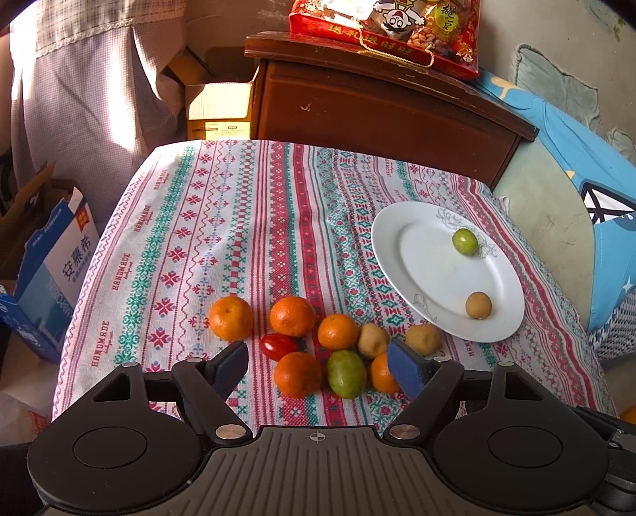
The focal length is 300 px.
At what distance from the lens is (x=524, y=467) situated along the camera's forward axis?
4.0 cm

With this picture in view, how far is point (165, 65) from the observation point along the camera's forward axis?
373 millimetres

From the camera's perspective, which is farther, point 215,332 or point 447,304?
point 447,304

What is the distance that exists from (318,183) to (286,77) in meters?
0.16

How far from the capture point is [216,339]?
211 mm

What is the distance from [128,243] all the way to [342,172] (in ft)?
0.94

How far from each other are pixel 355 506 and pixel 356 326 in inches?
7.10

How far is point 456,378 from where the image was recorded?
0.272 ft

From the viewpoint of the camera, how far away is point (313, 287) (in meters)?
0.26

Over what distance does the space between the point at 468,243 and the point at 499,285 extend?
0.06 m

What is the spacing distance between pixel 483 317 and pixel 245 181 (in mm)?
311

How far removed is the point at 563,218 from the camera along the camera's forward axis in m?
0.34

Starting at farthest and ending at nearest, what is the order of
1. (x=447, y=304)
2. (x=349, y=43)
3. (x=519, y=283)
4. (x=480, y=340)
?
(x=349, y=43)
(x=519, y=283)
(x=447, y=304)
(x=480, y=340)

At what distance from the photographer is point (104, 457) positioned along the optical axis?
1.65 inches

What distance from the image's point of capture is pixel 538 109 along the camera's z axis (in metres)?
0.37

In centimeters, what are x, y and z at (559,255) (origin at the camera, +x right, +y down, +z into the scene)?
(37.7, -3.0, 35.2)

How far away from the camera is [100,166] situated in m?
0.41

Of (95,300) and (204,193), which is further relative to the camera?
(204,193)

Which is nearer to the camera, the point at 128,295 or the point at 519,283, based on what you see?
the point at 128,295

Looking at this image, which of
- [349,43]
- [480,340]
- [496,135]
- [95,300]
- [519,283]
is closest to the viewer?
[95,300]

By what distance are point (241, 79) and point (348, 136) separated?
1.584 ft

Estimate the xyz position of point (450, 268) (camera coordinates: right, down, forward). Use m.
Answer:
(0.148, -0.006, 0.314)

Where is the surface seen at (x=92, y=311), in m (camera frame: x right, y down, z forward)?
(-0.186, 0.031, 0.189)
